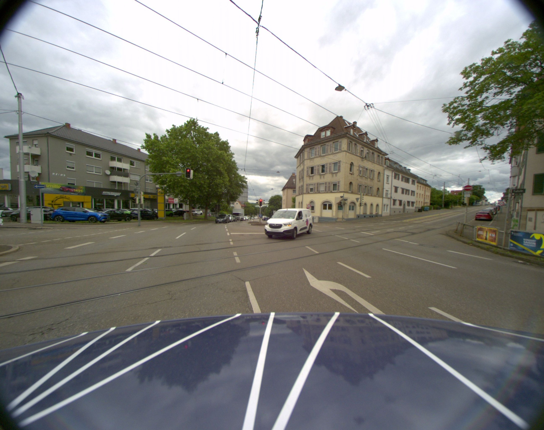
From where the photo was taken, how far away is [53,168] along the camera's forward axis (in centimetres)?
2963

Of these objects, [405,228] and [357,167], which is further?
[357,167]

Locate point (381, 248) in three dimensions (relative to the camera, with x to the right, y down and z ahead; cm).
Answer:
(547, 156, 966)

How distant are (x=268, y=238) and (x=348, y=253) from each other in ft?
15.6

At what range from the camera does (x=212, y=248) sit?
8890mm

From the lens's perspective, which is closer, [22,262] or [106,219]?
[22,262]

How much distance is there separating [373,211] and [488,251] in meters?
27.8

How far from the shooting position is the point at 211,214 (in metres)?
56.9

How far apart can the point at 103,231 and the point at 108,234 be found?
2.75m

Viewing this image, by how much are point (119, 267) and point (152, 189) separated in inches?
1988

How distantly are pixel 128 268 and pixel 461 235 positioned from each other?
20.4 metres

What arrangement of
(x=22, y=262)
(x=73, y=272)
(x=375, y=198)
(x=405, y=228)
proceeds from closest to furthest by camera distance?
(x=73, y=272)
(x=22, y=262)
(x=405, y=228)
(x=375, y=198)

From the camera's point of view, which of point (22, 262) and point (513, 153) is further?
point (513, 153)

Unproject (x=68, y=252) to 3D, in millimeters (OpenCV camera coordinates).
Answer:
(-8104, 1391, 7579)

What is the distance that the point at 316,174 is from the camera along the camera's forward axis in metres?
32.9

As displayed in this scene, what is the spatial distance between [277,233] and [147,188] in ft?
158

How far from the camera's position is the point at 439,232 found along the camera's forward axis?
16.9 m

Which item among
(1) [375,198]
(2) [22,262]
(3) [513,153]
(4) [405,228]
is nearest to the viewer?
(2) [22,262]

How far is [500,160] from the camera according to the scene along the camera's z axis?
1255 centimetres

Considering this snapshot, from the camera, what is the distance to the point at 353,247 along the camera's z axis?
964 cm

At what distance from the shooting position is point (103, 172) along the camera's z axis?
3661 centimetres

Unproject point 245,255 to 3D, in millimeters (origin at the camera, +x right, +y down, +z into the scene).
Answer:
(-1080, 1517, 7554)

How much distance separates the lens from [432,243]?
1136cm
